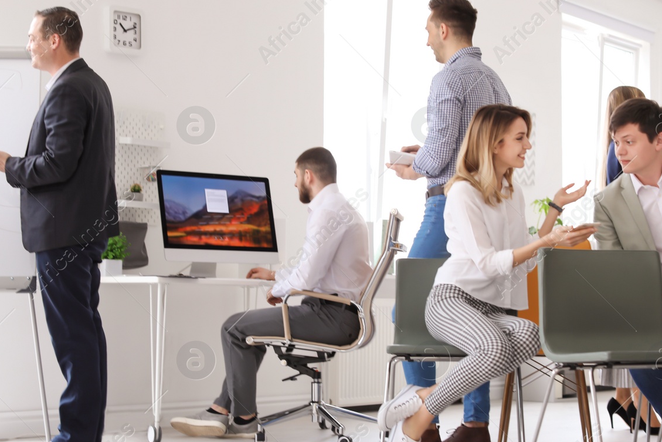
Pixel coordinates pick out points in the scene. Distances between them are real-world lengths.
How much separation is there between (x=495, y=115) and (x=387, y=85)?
114 inches

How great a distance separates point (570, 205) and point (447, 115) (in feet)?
13.1

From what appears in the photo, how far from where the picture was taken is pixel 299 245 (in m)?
4.91

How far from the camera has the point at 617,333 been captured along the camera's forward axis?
269 centimetres

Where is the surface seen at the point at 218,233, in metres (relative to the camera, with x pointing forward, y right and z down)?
(3.94, -0.52, 0.06)

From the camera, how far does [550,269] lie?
104 inches

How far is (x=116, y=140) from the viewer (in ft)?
13.6

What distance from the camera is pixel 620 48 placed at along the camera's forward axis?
24.9 ft

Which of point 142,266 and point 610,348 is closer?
point 610,348

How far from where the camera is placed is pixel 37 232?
2.96m

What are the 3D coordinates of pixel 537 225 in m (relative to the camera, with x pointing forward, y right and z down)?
(6.22, 1.50, 0.03)

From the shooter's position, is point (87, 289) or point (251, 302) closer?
point (87, 289)

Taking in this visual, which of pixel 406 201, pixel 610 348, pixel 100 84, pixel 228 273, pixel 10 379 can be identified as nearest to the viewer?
pixel 610 348

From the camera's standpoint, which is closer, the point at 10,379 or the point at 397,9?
the point at 10,379

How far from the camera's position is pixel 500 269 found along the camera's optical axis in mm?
2559

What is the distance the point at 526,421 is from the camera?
445cm

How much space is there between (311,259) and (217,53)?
1569 millimetres

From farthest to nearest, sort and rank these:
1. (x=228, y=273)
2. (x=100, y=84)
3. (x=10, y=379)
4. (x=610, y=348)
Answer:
(x=228, y=273) > (x=10, y=379) > (x=100, y=84) > (x=610, y=348)

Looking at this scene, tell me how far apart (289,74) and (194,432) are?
2176 millimetres

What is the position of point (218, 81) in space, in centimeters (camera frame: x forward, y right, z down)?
(457, -60, -74)

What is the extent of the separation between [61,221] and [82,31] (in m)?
0.86

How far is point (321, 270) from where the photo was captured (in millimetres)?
3562

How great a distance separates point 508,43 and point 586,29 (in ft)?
4.13
